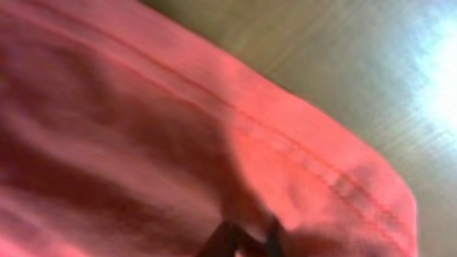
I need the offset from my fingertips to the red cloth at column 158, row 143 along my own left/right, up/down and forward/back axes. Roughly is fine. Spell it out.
Three centimetres left, three centimetres up, one centimetre forward
